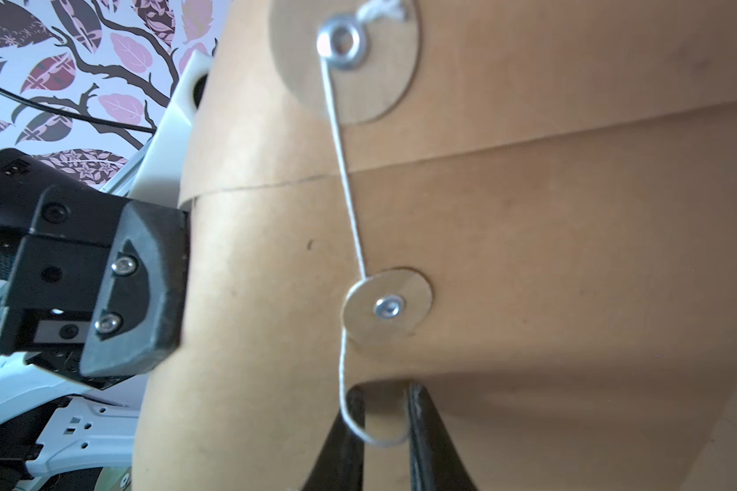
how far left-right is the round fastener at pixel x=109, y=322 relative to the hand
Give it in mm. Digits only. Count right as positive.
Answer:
-106
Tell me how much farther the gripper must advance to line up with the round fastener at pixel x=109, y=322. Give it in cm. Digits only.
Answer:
2.4
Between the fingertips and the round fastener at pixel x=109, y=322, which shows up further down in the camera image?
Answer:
the fingertips
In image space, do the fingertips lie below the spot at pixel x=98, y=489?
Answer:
no
